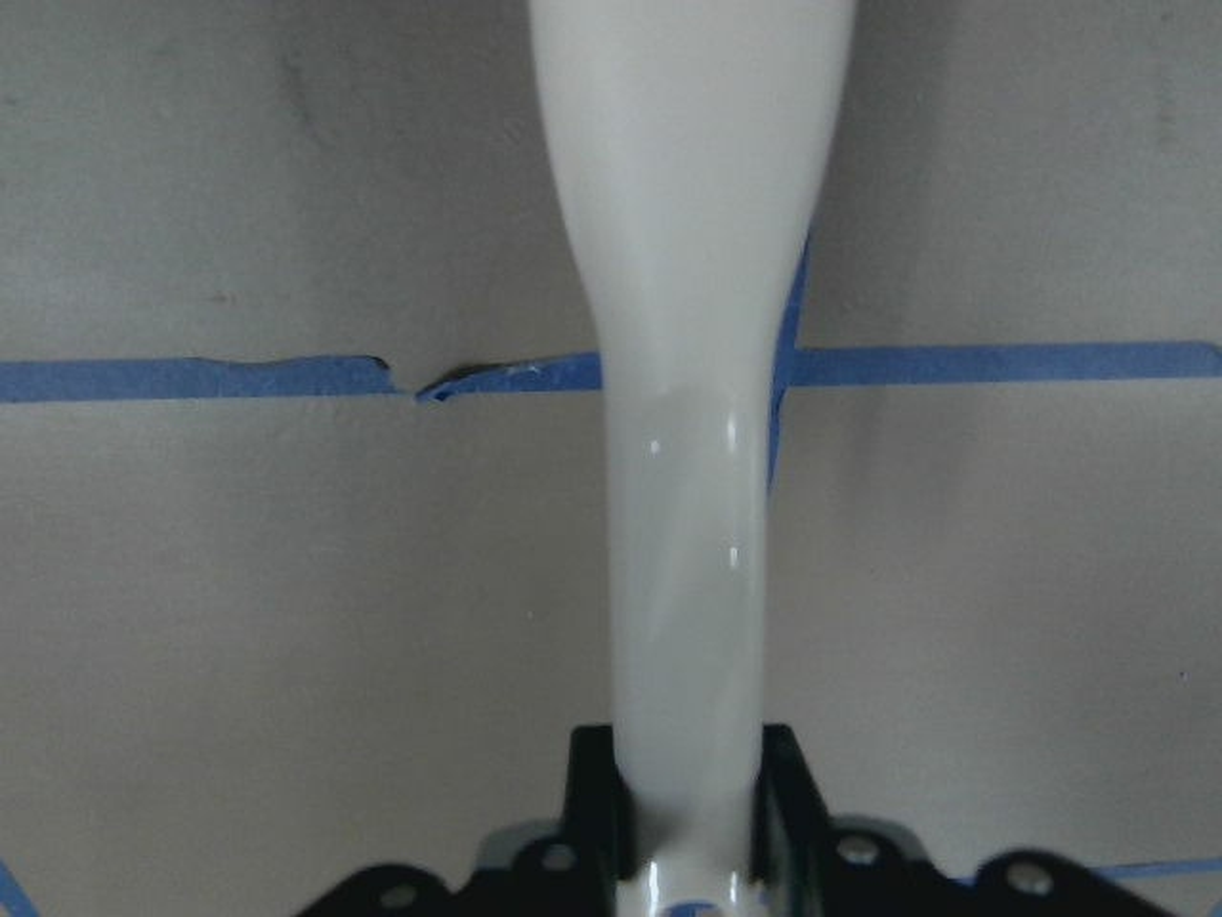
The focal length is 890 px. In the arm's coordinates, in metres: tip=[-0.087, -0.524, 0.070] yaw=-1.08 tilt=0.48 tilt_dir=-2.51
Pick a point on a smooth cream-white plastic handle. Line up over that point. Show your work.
Smooth cream-white plastic handle: at (690, 109)
Spot straight below the gripper: (680, 780)
Offset right in the image ≈ 0.000 m
Offset up in the image ≈ 0.113 m
Image right, in the arm's axes = (cos(yaw), sin(yaw)) = (cos(-1.08), sin(-1.08)) = (0.471, -0.882)
Image up, in the arm's axes = (-sin(yaw), cos(yaw)) = (0.882, 0.471)
Move = offset right × image right + offset up × image up = 0.000 × (0.471, -0.882) + 0.113 × (0.882, 0.471) = (0.100, 0.053) m
New position = tip + move = (-0.087, -0.524) + (0.100, 0.053) = (0.013, -0.471) m
Length of the move = √(0.100² + 0.053²) = 0.113 m
Lined up before moving (within 0.02 m)? 0.113 ≥ 0.02, so no
